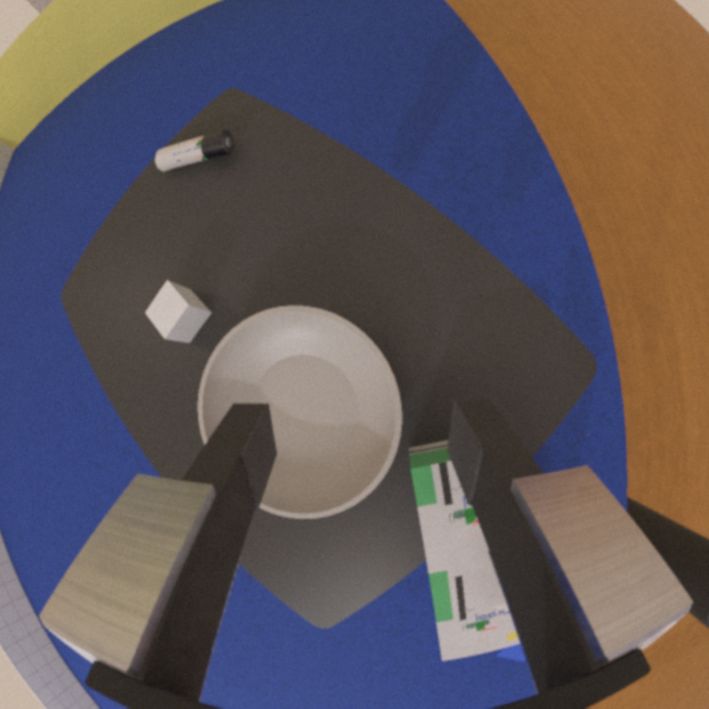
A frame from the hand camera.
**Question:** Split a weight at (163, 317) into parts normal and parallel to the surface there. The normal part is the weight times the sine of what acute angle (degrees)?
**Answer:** 90 deg

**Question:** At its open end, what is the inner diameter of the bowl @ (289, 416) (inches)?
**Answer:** 4.3 inches

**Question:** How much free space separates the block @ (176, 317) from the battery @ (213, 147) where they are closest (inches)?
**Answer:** 4.4 inches

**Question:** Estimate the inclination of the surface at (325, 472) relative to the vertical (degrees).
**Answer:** 62 deg

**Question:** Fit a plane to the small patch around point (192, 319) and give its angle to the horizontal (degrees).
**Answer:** 90 deg

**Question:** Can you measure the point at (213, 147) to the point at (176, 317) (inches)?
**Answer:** 5.5 inches

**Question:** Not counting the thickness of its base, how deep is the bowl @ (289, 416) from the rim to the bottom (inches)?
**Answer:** 1.0 inches

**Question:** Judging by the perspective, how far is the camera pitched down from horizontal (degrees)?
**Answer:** 81 deg

